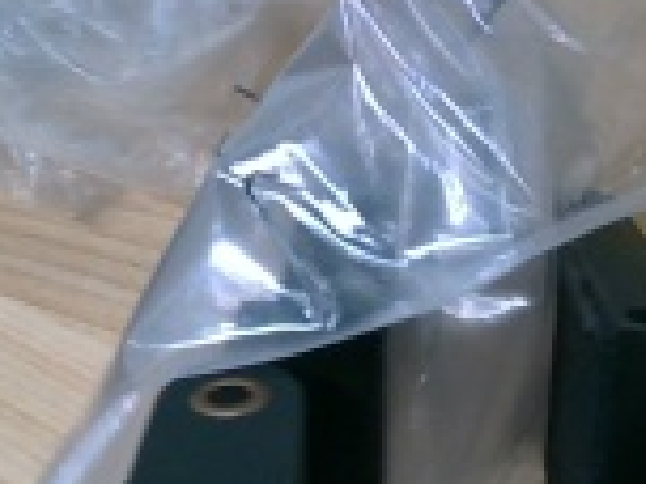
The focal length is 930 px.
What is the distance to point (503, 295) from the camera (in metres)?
0.090

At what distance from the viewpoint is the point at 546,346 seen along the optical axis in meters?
0.089

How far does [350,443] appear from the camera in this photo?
0.275ft

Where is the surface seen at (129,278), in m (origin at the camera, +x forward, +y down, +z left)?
(0.152, 0.006, 0.031)

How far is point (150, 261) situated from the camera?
0.498 ft

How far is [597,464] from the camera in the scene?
3.03 inches

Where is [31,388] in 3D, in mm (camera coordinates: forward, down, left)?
(147, 23, 45)

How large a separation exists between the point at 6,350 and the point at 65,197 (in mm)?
28

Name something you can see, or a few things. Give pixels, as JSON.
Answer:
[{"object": "clear plastic bag", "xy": [435, 205]}]

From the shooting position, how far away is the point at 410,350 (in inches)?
3.50

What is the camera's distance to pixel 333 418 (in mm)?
84

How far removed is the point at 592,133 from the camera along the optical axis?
10.4 centimetres
